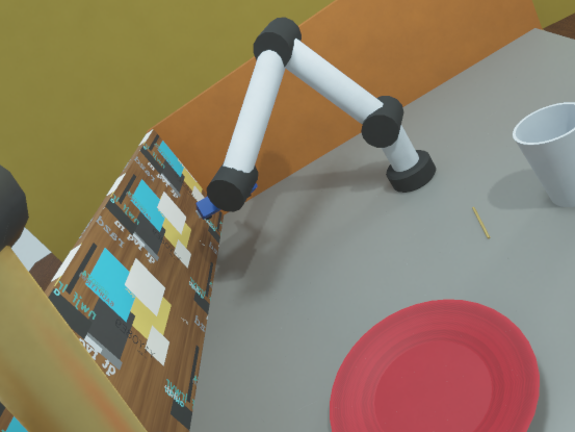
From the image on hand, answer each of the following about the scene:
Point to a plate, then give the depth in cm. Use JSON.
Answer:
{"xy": [436, 388], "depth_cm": 49.1}

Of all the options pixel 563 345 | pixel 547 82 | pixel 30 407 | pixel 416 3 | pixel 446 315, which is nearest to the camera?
pixel 30 407

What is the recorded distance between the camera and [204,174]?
113.2 cm

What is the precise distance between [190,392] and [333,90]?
1.648 ft

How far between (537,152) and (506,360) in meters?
0.234

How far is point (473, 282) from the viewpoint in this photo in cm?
57.6

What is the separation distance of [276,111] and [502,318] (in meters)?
0.709

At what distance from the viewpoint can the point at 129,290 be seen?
694mm

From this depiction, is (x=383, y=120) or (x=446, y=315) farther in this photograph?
(x=383, y=120)

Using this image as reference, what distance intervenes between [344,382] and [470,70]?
2.496 feet

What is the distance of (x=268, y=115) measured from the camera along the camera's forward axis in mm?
716

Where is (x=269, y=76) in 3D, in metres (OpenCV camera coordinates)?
(-0.026, -0.207, 0.707)

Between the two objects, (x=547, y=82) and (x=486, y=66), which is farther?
(x=486, y=66)

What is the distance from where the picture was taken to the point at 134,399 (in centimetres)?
59.2

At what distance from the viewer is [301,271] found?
802 mm

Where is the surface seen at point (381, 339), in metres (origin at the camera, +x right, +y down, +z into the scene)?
(0.110, 0.146, 0.568)

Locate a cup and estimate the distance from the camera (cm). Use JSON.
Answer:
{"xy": [563, 154], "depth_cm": 53.2}

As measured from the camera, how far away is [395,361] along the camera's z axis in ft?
1.789

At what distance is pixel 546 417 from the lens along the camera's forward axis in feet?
1.366
